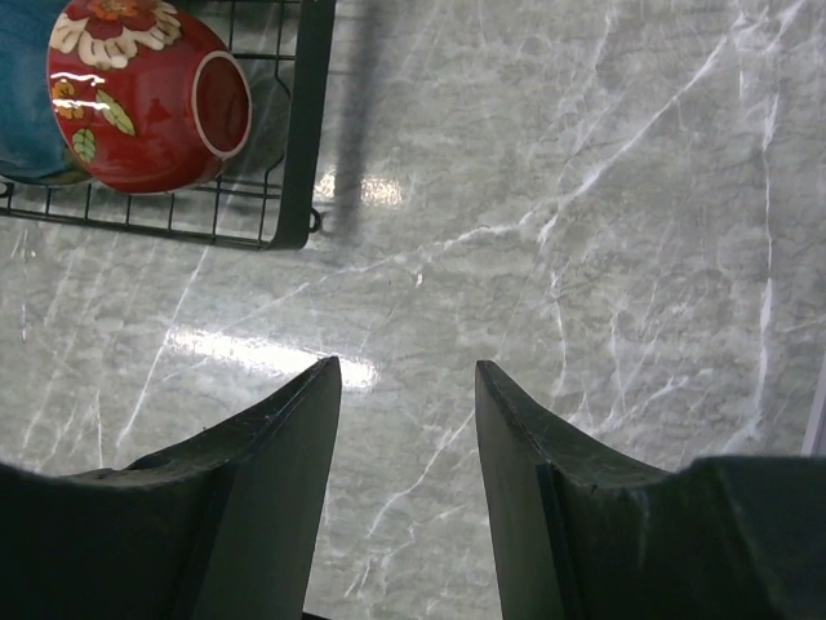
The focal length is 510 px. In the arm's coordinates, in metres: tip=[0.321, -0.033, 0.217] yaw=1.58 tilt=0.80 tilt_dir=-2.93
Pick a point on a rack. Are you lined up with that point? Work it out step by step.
Rack: at (256, 207)
Where the gripper would land if it went straight down: (479, 307)
Gap right in the image: about -0.164 m
Gap up in the image: about 0.071 m
Image right, in the arm's axes = (cos(yaw), sin(yaw)) = (cos(1.58), sin(1.58)) = (-0.009, 1.000)
Image up, in the arm's axes = (-sin(yaw), cos(yaw)) = (-1.000, -0.009)
Move = gap right * image right + gap up * image up = -0.164 * (-0.009, 1.000) + 0.071 * (-1.000, -0.009) = (-0.070, -0.165) m
New position = tip + move = (0.321, -0.033) + (-0.070, -0.165) = (0.251, -0.198) m
Distance to move = sqrt((-0.070)^2 + (-0.165)^2) = 0.179 m
Lined up (within 0.02 m)? 0.179 >= 0.02, so no
